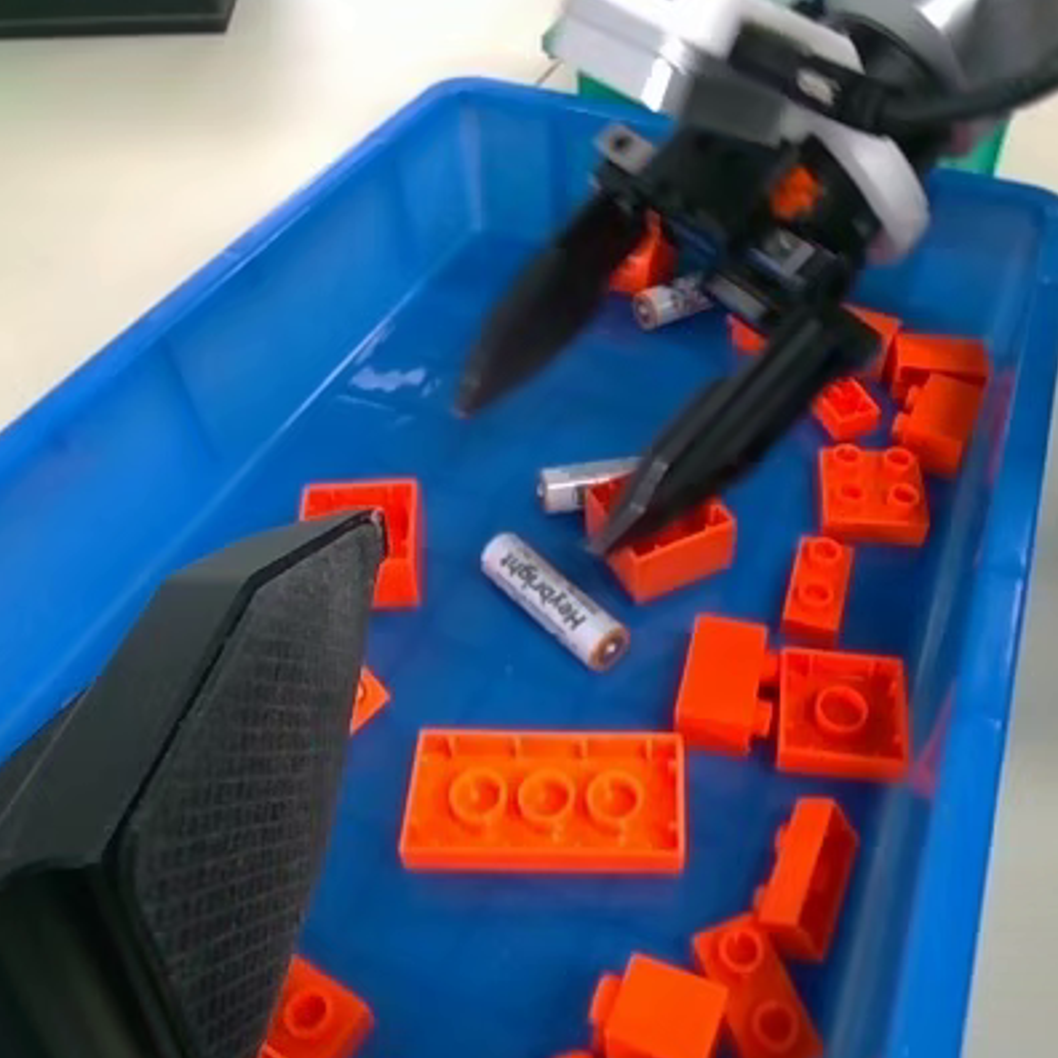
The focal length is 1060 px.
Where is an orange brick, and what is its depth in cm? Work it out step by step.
Location: (661, 1011)
Opposite edges: (590, 1012), (714, 1044)
Span in the image = sqrt((714 - 590)**2 + (1044 - 1012)**2) = 128 px
Real span ~ 2.3 cm
Depth = focal length * real span / span in the image = 1060 * 2.3 / 128 = 19.0 cm
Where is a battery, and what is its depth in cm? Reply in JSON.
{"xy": [524, 575], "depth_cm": 27.0}
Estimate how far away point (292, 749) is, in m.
0.08
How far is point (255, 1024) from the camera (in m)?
0.07
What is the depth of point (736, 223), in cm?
25.2
